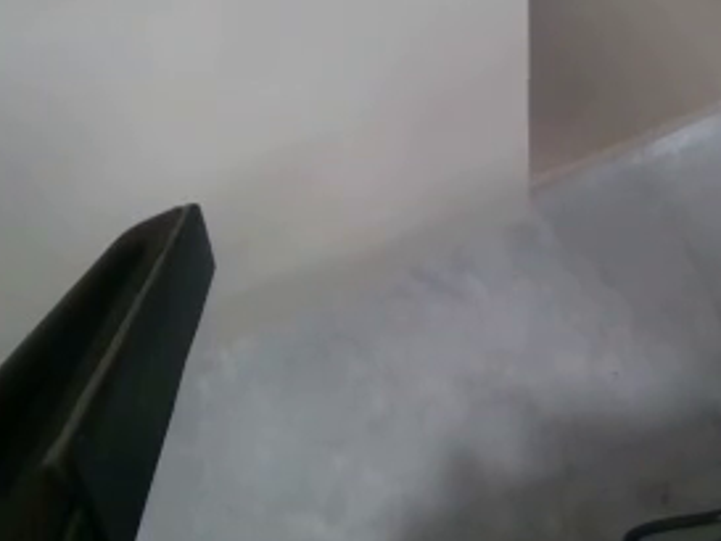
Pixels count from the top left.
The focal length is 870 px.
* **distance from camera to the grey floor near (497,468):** 69.6 centimetres
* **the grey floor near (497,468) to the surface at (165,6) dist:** 52.6 centimetres
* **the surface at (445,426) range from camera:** 70.7 centimetres
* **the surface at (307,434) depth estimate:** 71.9 centimetres
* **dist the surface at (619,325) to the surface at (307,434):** 27.2 centimetres
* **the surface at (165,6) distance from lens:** 25.8 centimetres
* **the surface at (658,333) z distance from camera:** 69.7 centimetres
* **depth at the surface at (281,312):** 67.9 centimetres
